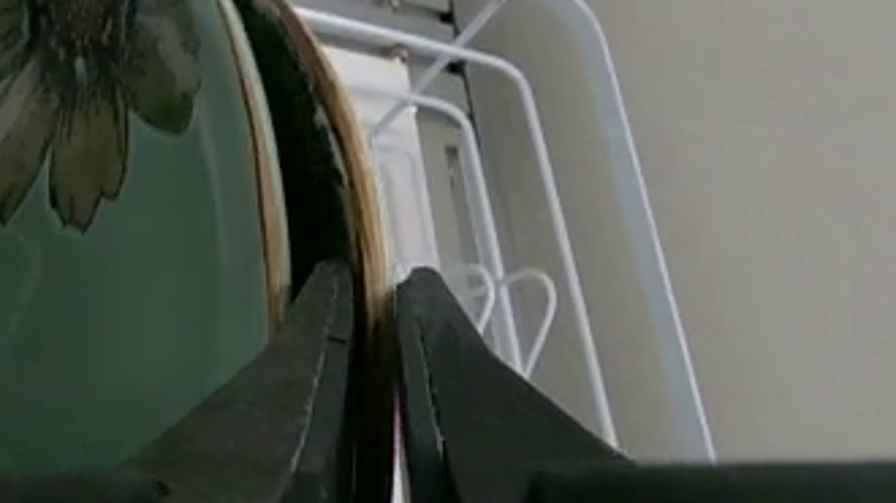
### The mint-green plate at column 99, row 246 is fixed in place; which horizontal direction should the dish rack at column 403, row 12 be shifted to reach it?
left

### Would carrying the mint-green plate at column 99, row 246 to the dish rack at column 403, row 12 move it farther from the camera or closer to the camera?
farther

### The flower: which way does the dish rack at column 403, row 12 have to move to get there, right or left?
left

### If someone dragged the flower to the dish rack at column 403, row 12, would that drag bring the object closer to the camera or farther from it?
farther

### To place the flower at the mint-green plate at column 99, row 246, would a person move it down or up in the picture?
down

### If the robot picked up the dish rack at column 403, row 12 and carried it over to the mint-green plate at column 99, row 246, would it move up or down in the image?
down

